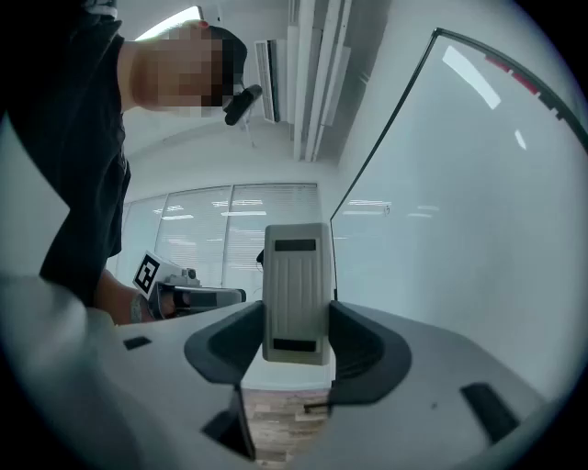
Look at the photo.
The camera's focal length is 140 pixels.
depth from camera for the surface at column 206, row 120
189 centimeters

How far does the camera sit from the surface at column 241, row 125?
191 centimeters

Point to an eraser.
column 297, row 288

